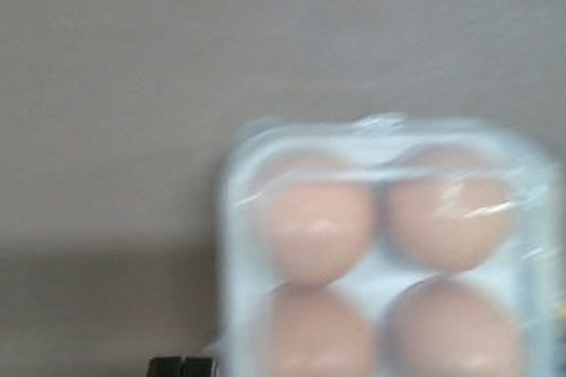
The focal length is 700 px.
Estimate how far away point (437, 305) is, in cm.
21.3
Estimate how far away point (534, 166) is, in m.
0.259
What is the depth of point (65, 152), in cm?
26.4
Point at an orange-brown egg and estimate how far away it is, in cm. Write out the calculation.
Location: (319, 359)
Edge pixels: (267, 351), (377, 357)
Span in the image = √((377 - 267)² + (357 - 351)²) = 110 px
Physical span ≈ 3.3 cm
Depth = focal length × physical span / span in the image = 700 × 3.3 / 110 = 21.0 cm
